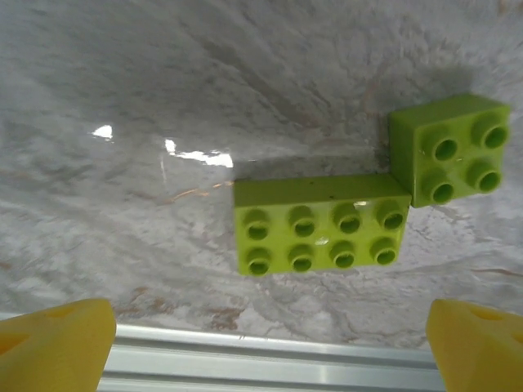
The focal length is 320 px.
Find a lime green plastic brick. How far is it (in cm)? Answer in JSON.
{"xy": [447, 142], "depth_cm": 10.3}
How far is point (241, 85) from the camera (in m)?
0.107
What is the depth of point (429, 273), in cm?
16.1
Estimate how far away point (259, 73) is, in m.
0.106
